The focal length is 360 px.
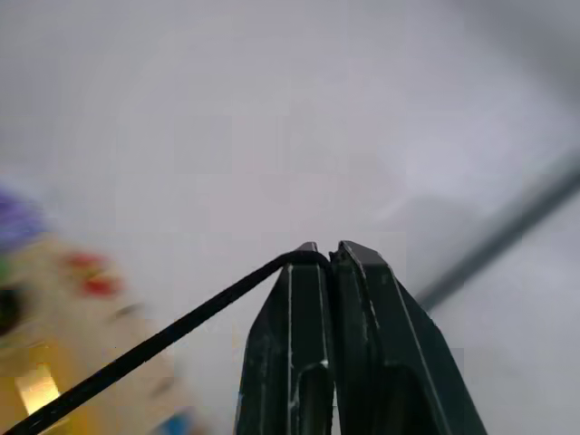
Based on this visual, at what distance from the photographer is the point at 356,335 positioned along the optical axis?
68 mm

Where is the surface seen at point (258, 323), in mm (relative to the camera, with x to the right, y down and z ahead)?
(-5, 21, 71)

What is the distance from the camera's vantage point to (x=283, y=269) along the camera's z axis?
0.268ft

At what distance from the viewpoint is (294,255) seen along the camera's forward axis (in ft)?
0.29

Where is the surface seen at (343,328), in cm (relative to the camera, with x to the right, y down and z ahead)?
(1.2, 2.2, 7.2)

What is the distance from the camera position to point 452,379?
61 millimetres

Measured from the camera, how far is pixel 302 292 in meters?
0.07

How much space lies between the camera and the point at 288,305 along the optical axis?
0.07 m

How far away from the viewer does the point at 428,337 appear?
0.07 meters

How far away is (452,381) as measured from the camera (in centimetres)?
6.1

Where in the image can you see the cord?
(154, 349)
